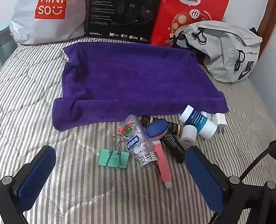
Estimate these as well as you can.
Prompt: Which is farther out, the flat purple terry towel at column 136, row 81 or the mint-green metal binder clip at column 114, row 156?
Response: flat purple terry towel

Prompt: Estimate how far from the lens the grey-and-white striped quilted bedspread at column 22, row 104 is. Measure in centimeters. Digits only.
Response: 24.3

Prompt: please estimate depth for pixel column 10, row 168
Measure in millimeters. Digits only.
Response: 167

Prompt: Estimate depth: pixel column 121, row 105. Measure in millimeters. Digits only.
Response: 255

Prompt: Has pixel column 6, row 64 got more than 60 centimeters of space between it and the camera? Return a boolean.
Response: False

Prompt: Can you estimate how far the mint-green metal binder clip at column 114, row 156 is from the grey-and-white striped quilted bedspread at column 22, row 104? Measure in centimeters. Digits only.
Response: 20.7

